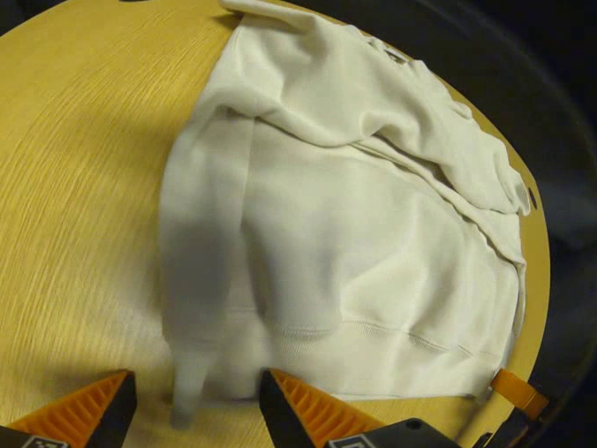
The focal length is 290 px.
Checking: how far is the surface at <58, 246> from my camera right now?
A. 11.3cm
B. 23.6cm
A
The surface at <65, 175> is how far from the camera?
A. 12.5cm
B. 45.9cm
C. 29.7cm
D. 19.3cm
A
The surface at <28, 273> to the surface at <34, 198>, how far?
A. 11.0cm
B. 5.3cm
B
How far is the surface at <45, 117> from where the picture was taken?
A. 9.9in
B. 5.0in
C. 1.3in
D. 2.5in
B
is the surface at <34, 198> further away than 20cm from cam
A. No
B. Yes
A
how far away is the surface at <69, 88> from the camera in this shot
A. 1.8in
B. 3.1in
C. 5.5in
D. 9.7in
C
